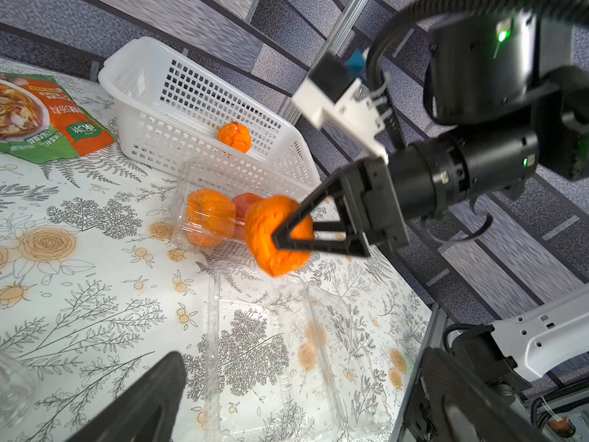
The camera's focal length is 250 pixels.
Query: To move the view from the orange at (x=211, y=214) over to the green packet at (x=34, y=123), should the frame pan left or right?
Result: left
Query: Suppose this picture is shown in a mirrored, selfie-style preview. Does the green packet at (x=34, y=123) appear on the left or right side of the orange at (x=211, y=214)?
Result: right
